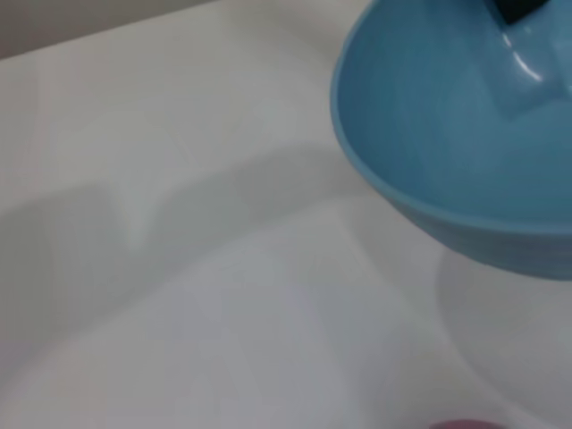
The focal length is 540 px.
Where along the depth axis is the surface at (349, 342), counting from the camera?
Depth: 0.267 metres.

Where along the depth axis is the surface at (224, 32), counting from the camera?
Depth: 0.507 metres.

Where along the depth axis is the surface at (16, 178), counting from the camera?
Depth: 0.382 metres.

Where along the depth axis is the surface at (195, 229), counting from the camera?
Depth: 0.328 metres.

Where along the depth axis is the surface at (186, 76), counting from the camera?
Depth: 0.461 metres.

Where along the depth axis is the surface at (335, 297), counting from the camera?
Depth: 0.285 metres.

